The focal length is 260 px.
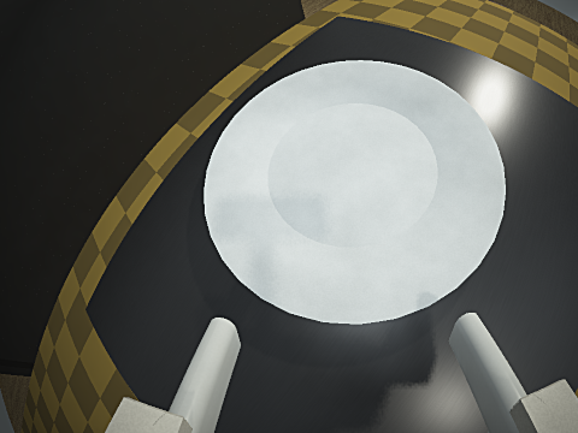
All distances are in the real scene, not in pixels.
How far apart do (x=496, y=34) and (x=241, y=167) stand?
38.1 centimetres

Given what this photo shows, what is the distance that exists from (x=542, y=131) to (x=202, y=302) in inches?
13.01

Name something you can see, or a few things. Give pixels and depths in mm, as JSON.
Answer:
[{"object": "plate", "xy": [354, 191], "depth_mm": 176}]

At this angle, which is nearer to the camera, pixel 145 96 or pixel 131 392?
pixel 131 392

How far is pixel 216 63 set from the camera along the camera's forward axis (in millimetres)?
553

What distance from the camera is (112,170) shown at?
19.91 inches

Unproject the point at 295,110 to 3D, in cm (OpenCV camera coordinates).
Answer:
(0.4, -9.4, 21.8)

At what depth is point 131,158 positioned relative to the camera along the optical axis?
532mm

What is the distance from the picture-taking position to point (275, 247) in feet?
0.558

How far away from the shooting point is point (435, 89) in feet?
0.585

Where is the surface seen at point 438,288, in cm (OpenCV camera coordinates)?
(8.2, 4.0, 12.4)

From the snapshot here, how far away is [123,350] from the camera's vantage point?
0.606 ft

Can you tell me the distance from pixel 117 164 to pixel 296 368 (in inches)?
22.91

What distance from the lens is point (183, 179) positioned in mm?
235

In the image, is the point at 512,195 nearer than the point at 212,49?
Yes

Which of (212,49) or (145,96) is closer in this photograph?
(145,96)

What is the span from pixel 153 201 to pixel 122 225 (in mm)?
49

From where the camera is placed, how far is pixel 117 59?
377 millimetres
